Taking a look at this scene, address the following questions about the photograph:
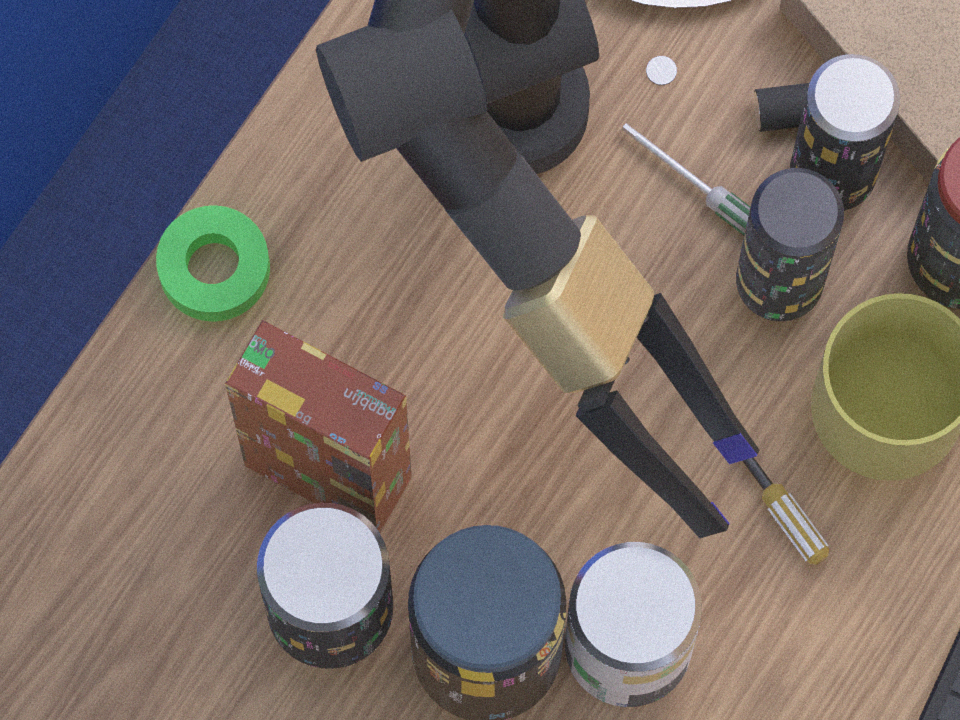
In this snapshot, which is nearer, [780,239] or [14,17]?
[780,239]

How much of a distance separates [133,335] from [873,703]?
49.0 cm

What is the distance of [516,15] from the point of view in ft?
6.785

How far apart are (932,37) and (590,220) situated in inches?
13.50

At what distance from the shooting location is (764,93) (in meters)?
2.233

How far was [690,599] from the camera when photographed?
2057mm

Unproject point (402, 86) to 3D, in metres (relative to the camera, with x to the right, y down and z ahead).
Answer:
(-0.039, -0.139, 1.887)

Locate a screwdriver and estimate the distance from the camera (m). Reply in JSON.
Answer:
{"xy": [790, 516], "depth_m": 2.168}

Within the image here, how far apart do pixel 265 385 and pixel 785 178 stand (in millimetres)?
323

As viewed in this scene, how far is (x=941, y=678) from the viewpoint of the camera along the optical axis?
7.029 ft

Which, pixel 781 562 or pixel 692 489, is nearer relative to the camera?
pixel 692 489

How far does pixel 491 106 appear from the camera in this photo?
2195 mm

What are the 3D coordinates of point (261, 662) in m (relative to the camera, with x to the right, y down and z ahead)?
(-0.127, 0.176, 2.159)

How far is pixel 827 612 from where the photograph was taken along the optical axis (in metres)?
2.168

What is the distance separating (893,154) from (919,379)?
5.66 inches

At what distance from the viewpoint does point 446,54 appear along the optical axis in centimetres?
188.8

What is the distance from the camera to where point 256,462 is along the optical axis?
2.166 m
